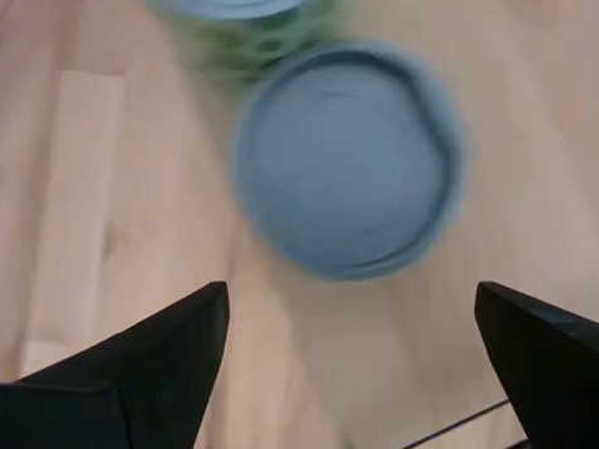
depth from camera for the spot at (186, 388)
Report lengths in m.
0.081 m

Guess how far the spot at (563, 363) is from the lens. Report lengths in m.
0.072 m

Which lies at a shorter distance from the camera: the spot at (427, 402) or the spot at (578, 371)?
the spot at (578, 371)

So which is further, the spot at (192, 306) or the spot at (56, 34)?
the spot at (56, 34)

